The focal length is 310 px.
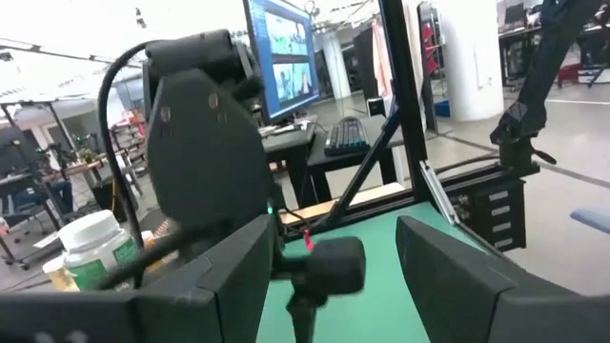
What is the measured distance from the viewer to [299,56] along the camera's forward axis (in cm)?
128.0

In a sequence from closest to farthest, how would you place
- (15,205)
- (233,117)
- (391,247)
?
1. (233,117)
2. (391,247)
3. (15,205)

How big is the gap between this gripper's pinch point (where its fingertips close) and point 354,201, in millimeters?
666

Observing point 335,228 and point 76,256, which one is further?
point 335,228

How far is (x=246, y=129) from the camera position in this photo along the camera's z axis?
16.8 centimetres

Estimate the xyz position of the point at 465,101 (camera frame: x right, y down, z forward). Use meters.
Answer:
(1.982, -0.916, 3.853)

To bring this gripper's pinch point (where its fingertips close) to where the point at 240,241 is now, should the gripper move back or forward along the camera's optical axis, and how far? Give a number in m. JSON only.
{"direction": "back", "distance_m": 0.026}

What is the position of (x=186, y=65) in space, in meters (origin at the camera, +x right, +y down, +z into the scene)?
(-0.087, -0.078, 0.220)

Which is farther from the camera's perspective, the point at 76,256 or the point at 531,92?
the point at 531,92

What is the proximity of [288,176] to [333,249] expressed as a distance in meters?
0.955

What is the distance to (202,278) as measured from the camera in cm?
6.3

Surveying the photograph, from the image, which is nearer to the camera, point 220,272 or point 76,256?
point 220,272

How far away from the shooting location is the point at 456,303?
2.81 inches

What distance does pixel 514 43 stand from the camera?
424.1 cm

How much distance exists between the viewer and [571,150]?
2638mm

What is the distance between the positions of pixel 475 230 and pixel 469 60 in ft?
11.819

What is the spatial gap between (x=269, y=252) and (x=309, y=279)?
126mm

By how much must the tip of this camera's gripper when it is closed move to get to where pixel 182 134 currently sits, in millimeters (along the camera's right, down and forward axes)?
(-75, -39, 49)

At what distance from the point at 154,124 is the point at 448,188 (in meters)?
0.704

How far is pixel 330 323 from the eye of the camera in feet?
1.477

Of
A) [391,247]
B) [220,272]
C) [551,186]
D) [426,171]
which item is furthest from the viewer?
[551,186]

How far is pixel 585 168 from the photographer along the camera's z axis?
90.59 inches

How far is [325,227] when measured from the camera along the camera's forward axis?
27.84 inches

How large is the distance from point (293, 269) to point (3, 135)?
178.71 inches

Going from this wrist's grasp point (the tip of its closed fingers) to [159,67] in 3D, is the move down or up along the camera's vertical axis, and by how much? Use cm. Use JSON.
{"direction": "up", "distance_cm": 9.5}

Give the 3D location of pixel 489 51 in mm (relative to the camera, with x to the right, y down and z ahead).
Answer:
(2134, -1439, 3591)

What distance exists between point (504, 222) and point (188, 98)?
80.4 centimetres
